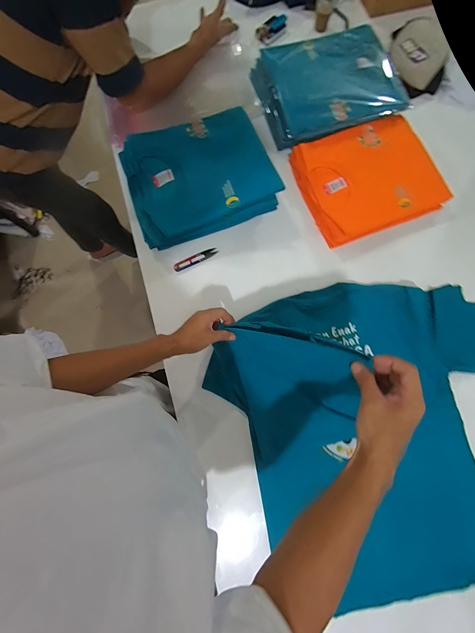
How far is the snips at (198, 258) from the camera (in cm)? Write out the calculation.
Edges: (174, 269), (217, 249)
True span ≈ 12.4 cm
Span in the image = sqrt((217 - 174)^2 + (269 - 249)^2) = 47 px
Focal length ≈ 250 px
Distance from the camera = focal length * true span / span in the image = 250 * 12.4 / 47 = 66.0 cm
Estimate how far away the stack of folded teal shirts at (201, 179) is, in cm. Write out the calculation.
Edges: (130, 197), (266, 152)
True span ≈ 36.7 cm
Span in the image = sqrt((266 - 130)^2 + (197 - 152)^2) = 143 px
Distance from the camera = focal length * true span / span in the image = 250 * 36.7 / 143 = 64.2 cm
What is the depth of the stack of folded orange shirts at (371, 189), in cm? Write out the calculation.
Edges: (304, 201), (429, 155)
True span ≈ 34.8 cm
Span in the image = sqrt((429 - 304)^2 + (201 - 155)^2) = 133 px
Distance from the camera = focal length * true span / span in the image = 250 * 34.8 / 133 = 65.4 cm
